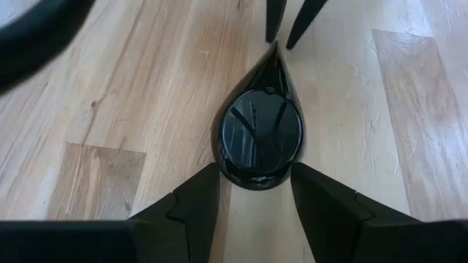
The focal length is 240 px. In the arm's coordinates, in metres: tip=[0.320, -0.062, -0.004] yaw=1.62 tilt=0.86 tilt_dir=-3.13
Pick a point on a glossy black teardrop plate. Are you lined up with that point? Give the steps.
Glossy black teardrop plate: pixel (259, 135)
Going straight down, the gripper lands at: (257, 175)
Error right in the image ≈ 0.002 m
Error up in the image ≈ 0.018 m
Image right, in the arm's axes = (cos(yaw), sin(yaw)) = (cos(1.62), sin(1.62)) = (-0.049, 0.999)
Image up, in the arm's axes = (-sin(yaw), cos(yaw)) = (-0.999, -0.049)
Move = error right × image right + error up × image up = 0.002 × (-0.049, 0.999) + 0.018 × (-0.999, -0.049) = (-0.018, 0.001) m
Goal = tip + move = (0.320, -0.062) + (-0.018, 0.001) = (0.302, -0.061) m
Distance to move = √((-0.018)² + 0.001²) = 0.018 m
Lined up (within 0.02 m)? 0.018 < 0.02, so yes
